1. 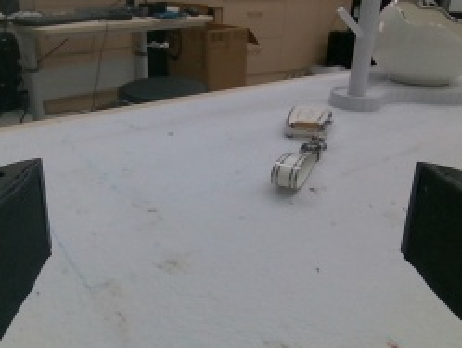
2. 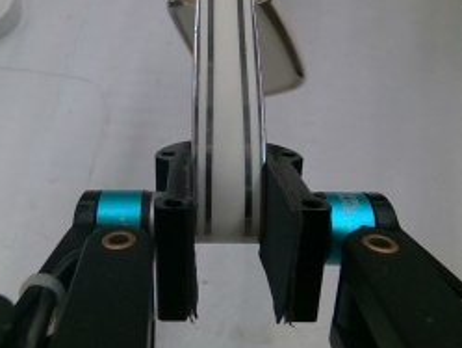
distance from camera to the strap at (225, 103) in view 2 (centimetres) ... 8.8
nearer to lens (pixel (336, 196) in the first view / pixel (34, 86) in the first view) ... pixel (336, 196) in the first view
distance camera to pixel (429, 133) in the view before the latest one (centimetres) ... 41.4
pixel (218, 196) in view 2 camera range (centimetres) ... 8.4
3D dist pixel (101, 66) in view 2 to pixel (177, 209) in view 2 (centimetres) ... 24.9
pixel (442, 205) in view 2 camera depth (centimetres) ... 27.3
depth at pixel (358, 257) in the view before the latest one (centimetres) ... 22.5
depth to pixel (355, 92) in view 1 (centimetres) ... 48.8
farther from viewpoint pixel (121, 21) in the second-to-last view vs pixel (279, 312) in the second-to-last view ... pixel (121, 21) in the second-to-last view
